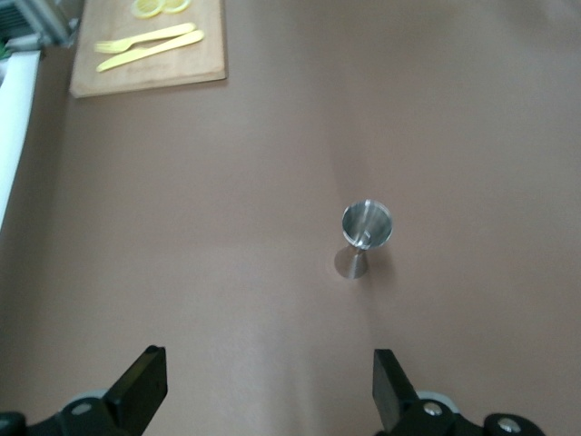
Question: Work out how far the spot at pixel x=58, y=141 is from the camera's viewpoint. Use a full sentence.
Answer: The z-distance from the camera to the spot at pixel x=58, y=141 is 51.8 cm.

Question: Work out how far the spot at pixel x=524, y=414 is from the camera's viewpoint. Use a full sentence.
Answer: The z-distance from the camera to the spot at pixel x=524, y=414 is 35.5 cm.

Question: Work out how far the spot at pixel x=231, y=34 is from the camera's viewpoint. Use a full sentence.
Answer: The z-distance from the camera to the spot at pixel x=231, y=34 is 60.6 cm.

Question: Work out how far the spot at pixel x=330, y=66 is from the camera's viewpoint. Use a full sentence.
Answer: The z-distance from the camera to the spot at pixel x=330, y=66 is 56.7 cm.

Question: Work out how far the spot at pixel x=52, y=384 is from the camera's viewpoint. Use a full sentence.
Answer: The z-distance from the camera to the spot at pixel x=52, y=384 is 37.9 cm.

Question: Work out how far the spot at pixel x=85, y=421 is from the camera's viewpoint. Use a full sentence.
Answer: The z-distance from the camera to the spot at pixel x=85, y=421 is 9.7 cm.

